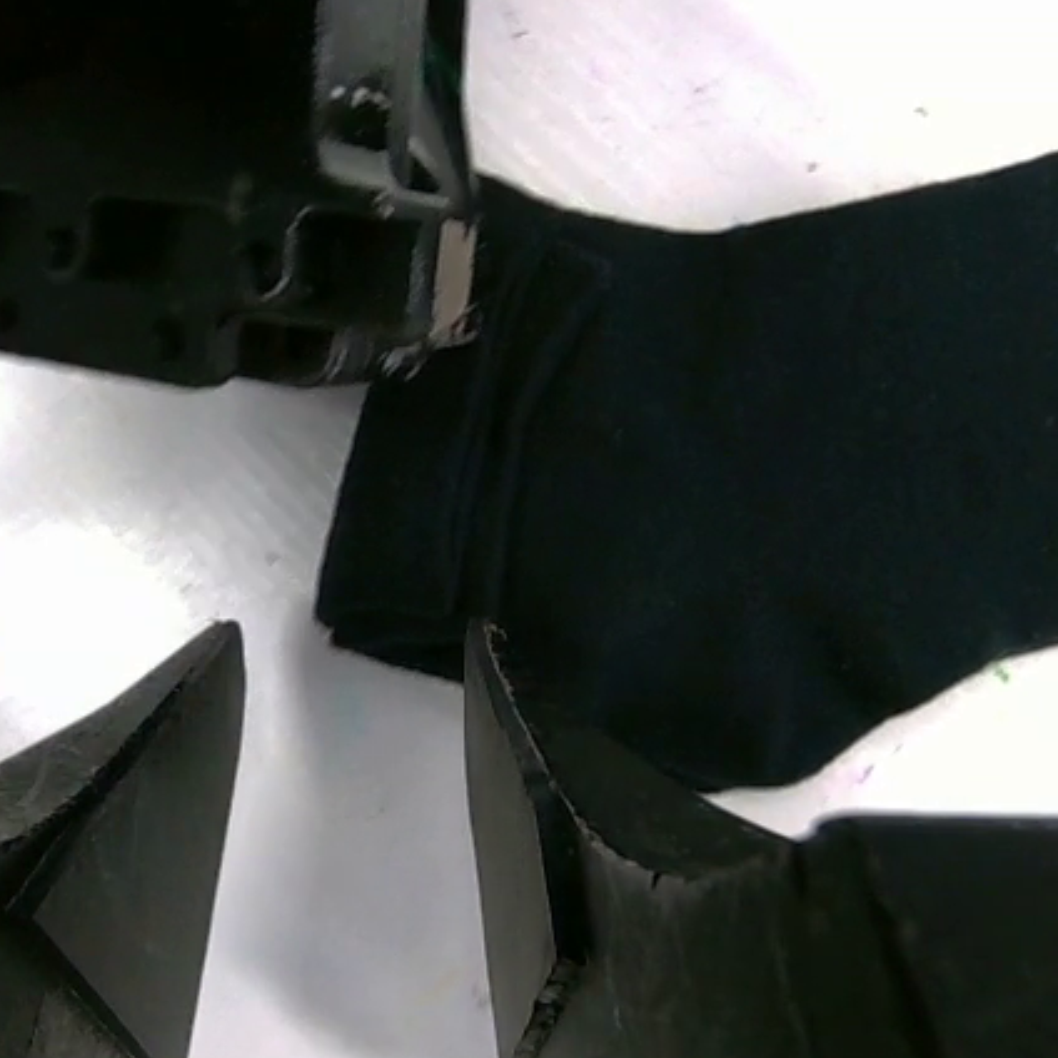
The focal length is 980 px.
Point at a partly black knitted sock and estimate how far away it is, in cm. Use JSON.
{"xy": [772, 475], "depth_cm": 17.0}
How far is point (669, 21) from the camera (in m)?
0.175
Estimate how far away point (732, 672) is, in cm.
16.4
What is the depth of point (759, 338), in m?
0.171
